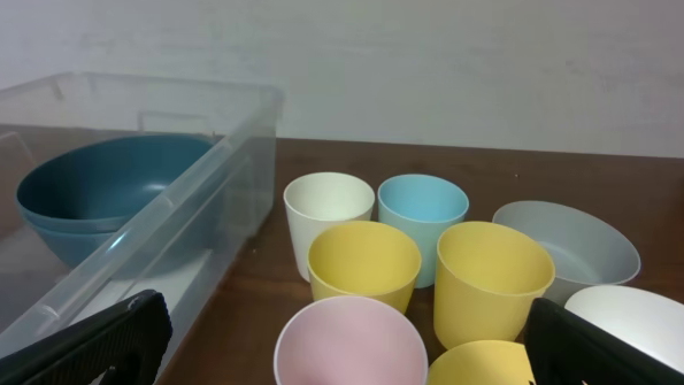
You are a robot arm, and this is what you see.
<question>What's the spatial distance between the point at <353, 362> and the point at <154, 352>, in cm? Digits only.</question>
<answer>16.9</answer>
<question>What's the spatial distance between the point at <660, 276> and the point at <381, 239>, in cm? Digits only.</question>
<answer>29.2</answer>
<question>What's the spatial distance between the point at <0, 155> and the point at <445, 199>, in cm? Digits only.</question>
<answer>42.5</answer>
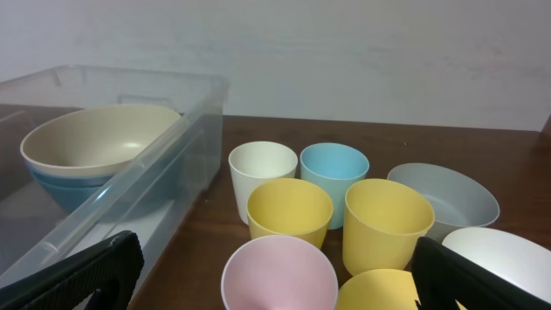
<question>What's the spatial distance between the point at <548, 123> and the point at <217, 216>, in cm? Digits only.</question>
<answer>68.5</answer>
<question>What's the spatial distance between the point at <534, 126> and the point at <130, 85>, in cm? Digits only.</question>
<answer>77.4</answer>
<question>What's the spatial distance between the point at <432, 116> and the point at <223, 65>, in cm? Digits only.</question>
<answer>44.3</answer>
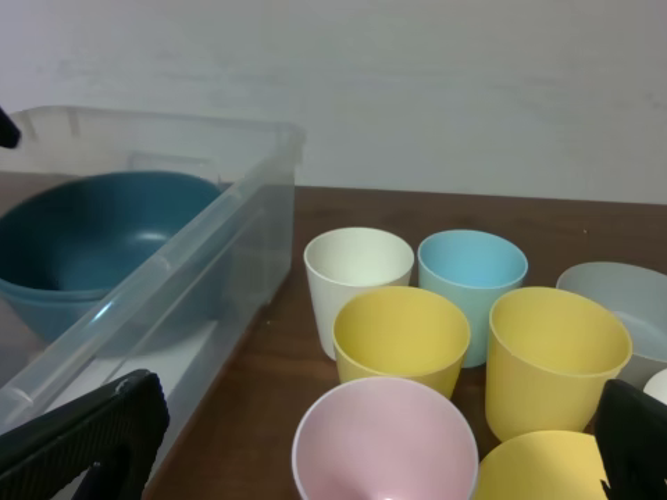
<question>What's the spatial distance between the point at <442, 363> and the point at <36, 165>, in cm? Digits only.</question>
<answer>40.6</answer>
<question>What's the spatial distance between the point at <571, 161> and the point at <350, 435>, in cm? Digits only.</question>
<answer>48.8</answer>
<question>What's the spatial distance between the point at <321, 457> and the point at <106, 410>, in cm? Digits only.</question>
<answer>14.6</answer>
